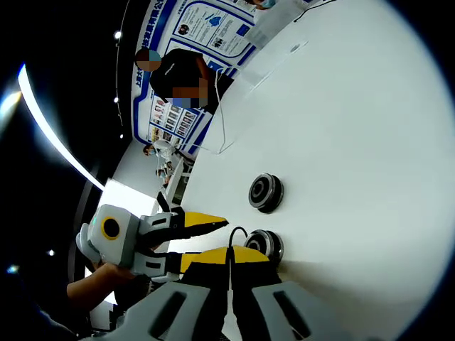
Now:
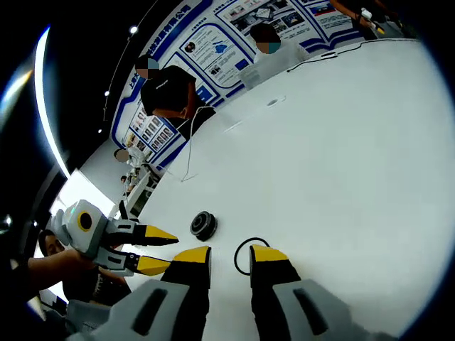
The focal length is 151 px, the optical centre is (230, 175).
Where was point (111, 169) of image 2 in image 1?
[146, 167]
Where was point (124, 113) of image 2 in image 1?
[141, 111]
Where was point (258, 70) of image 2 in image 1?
[262, 30]
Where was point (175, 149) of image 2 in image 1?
[202, 129]
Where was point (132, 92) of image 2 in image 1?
[141, 90]
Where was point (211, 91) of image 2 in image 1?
[221, 64]
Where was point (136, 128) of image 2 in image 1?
[157, 122]
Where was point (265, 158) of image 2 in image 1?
[317, 96]
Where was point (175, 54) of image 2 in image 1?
[171, 40]
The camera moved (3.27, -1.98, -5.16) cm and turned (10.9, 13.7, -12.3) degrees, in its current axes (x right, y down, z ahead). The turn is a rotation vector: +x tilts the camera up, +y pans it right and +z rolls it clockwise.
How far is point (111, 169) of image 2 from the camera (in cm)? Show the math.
Match in image 1: (146, 167)
Lens distortion: too large to triangulate
Depth ≈ 321.6 cm
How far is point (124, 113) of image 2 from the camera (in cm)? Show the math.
Match in image 1: (141, 111)
Lens distortion: too large to triangulate
Depth ≈ 266.8 cm
